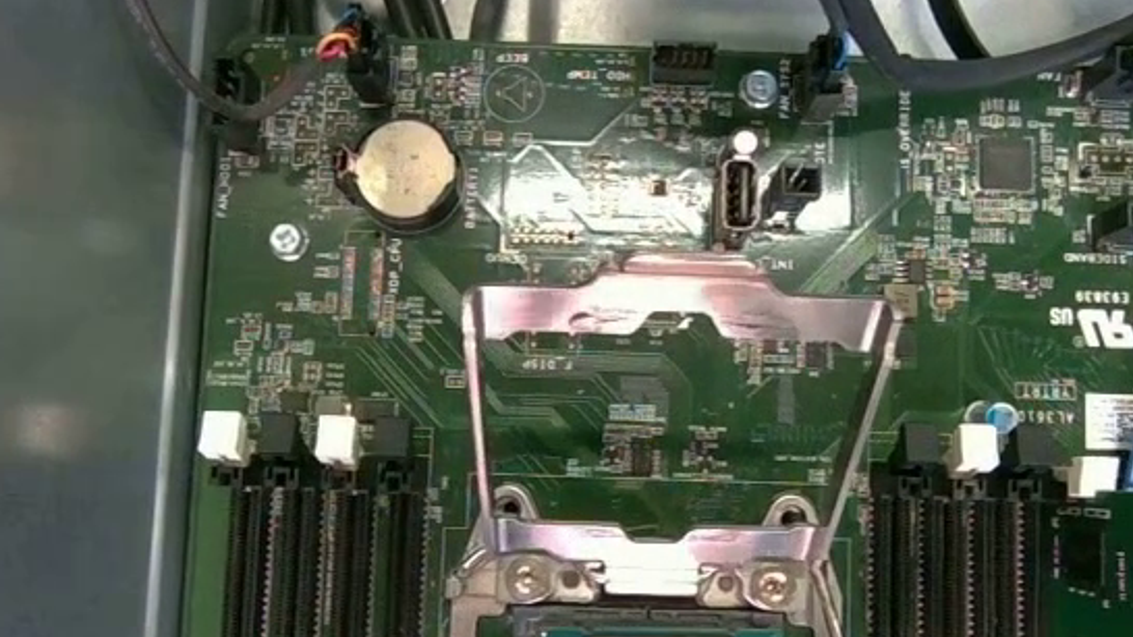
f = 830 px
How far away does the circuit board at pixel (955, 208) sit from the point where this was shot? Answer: About 0.169m.
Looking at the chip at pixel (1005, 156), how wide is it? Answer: I'd put it at 0.012m.
